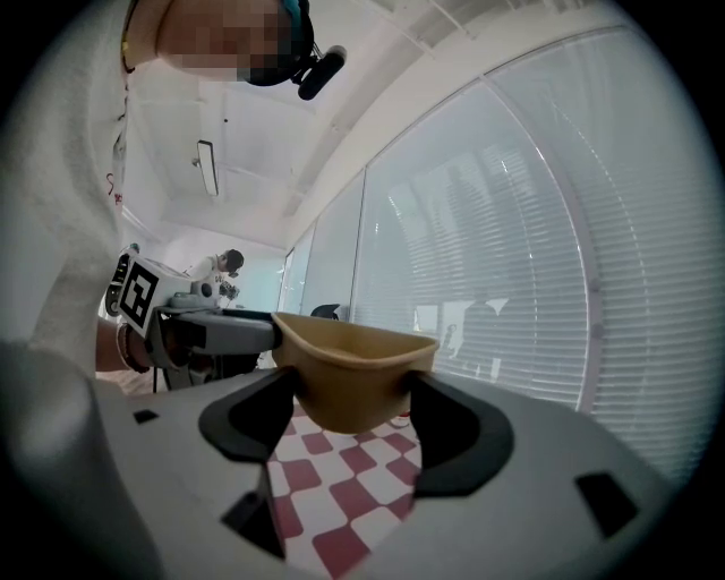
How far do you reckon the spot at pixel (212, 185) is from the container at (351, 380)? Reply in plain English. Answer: As the crow flies, the spot at pixel (212, 185) to the container at (351, 380) is 3.35 m.
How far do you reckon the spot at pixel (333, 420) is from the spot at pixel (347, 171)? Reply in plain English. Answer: As the crow flies, the spot at pixel (333, 420) to the spot at pixel (347, 171) is 2.03 m.
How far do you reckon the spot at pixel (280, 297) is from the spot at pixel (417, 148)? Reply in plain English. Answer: As the crow flies, the spot at pixel (280, 297) to the spot at pixel (417, 148) is 3.64 m.
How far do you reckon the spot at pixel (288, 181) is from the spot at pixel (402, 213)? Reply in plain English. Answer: As the crow flies, the spot at pixel (288, 181) to the spot at pixel (402, 213) is 2.90 m.
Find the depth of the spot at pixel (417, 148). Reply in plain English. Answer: Measured from the camera, the spot at pixel (417, 148) is 0.83 m away.
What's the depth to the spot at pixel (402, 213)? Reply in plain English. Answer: Looking through the camera, the spot at pixel (402, 213) is about 0.87 m away.
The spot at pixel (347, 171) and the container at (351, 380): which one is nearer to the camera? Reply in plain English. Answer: Comparing how far the spot at pixel (347, 171) and the container at (351, 380) are from the camera, the nearer is the container at (351, 380).
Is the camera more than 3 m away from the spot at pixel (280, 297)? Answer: yes
